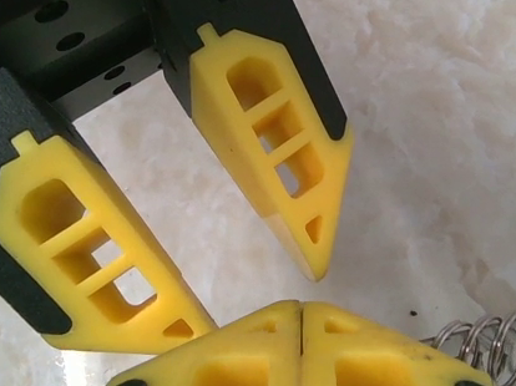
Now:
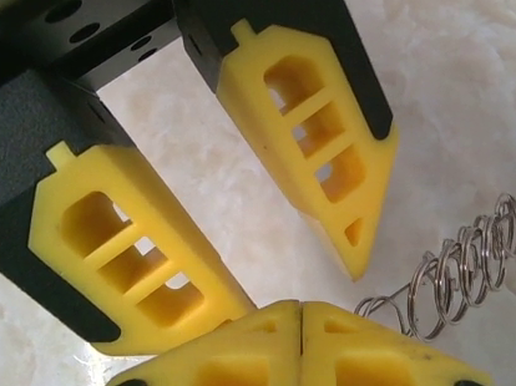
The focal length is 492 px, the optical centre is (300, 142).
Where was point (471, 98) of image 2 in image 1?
[436, 126]
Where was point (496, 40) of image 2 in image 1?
[457, 73]
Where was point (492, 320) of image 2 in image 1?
[457, 327]
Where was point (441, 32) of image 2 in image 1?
[408, 66]
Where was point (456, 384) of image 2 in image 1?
on the gripper
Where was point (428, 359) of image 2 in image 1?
on the gripper
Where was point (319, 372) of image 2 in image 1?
on the gripper
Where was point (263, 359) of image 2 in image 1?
on the gripper
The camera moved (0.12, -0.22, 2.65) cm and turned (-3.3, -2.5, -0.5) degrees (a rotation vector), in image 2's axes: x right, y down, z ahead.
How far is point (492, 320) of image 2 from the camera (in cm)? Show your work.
Same point in image 1: (457, 327)
Lens distortion: small
With the camera's turn undone = (457, 327) rotated by (3.3, 2.5, 0.5) degrees = (476, 299)
Parallax in y = 299 − 320 = -21 px
Pixels from centre = 299 − 142 = 157 px
Depth = (focal length × move down − pixels from centre × move ahead) / parallax = (492 × (-0.22) − 157 × 2.65) / (-21) = (-108.24 − 416.05) / (-21) = -524.29 / (-21) = 25.0 cm
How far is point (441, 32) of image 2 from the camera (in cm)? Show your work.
Same point in image 1: (408, 66)
Lens distortion: small
With the camera's turn undone = (408, 66) rotated by (3.3, 2.5, 0.5) degrees = (433, 37)
Parallax in x = 433 − 441 = -8 px, too small to triangulate
Estimated depth ≈ 34.3 cm
